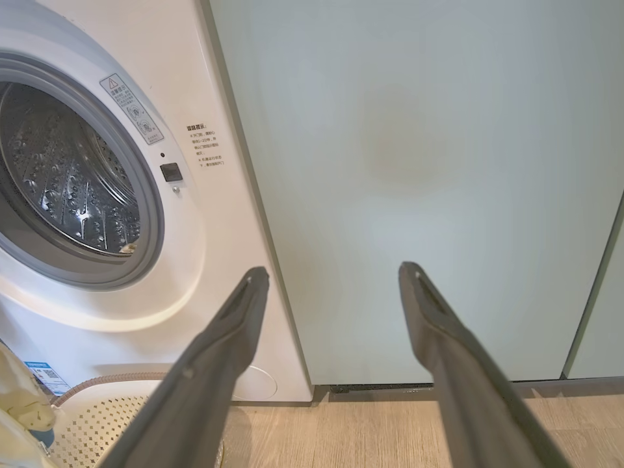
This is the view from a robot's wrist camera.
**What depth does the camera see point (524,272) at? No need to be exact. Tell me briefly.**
Roughly 15 inches from the viewpoint.

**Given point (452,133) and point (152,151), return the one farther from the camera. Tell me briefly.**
Point (152,151), I'd say.

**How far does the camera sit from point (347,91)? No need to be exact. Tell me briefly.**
Estimated at 12 inches.

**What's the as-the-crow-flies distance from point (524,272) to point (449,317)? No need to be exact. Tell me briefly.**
About 15 inches.

